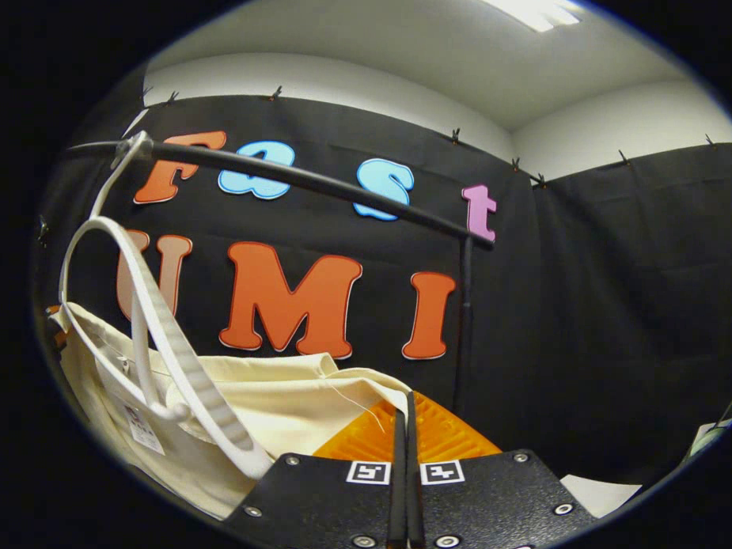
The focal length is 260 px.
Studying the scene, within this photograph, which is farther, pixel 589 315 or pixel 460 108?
pixel 460 108

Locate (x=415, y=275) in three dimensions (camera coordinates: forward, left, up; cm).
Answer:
(80.4, -15.8, -0.4)

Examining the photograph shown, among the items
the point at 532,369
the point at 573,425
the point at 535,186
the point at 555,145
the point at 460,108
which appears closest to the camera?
the point at 573,425

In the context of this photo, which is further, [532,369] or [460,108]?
[460,108]

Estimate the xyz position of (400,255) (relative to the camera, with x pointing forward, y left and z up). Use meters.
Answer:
(0.810, -0.109, 0.069)

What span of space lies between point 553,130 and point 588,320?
2124 millimetres

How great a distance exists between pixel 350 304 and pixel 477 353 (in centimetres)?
53.8

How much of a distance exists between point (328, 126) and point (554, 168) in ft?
6.236

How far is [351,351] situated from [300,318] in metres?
0.194

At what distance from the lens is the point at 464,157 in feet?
3.239

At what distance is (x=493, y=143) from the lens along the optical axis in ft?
6.538

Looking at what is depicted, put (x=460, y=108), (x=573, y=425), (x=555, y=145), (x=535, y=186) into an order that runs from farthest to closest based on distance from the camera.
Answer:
1. (x=460, y=108)
2. (x=555, y=145)
3. (x=535, y=186)
4. (x=573, y=425)

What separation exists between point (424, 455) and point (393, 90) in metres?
2.490

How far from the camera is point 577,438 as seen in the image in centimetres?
55.6

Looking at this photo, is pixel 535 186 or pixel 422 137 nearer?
pixel 422 137

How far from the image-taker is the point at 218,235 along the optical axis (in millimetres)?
666

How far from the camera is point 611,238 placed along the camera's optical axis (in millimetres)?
720

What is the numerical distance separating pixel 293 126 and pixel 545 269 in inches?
52.73

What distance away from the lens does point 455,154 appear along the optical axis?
38.37 inches

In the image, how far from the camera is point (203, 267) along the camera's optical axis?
0.649m

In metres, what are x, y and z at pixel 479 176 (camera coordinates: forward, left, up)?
(0.987, -0.499, 0.513)

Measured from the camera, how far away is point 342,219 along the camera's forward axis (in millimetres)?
770

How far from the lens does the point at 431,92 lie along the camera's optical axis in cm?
177.9
